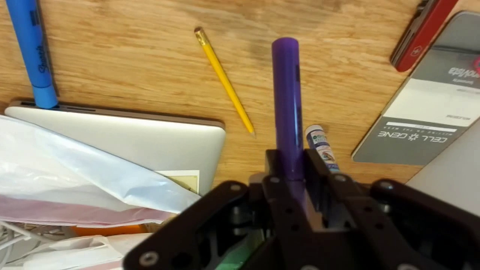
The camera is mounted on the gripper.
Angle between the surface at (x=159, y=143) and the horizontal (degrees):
2°
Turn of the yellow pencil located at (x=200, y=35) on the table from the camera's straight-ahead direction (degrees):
26°
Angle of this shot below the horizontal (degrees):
44°
